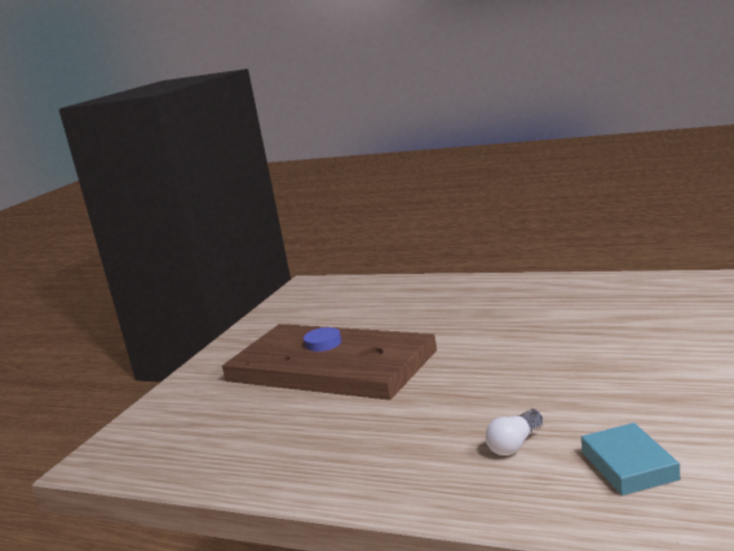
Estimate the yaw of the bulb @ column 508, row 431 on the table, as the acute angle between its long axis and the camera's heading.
Approximately 57°.
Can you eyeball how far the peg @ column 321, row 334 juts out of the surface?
Approximately 1.0 centimeters.
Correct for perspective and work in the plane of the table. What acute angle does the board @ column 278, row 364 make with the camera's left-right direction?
Approximately 28°.
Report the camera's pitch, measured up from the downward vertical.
Approximately 71°.
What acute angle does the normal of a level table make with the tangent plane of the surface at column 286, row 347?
Approximately 90°.
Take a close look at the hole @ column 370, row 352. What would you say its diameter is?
Approximately 2.5 centimeters.
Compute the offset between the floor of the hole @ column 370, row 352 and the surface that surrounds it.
Approximately 0.6 centimeters.
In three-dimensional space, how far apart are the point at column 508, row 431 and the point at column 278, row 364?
Approximately 27.7 centimeters.
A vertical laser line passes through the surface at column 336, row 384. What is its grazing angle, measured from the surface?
Approximately 0°.
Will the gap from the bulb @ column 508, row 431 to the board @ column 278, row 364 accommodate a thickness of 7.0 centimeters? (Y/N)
Y.
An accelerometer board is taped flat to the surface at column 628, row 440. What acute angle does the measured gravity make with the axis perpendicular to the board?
Approximately 0°.
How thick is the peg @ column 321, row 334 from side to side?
Approximately 3.7 centimeters.
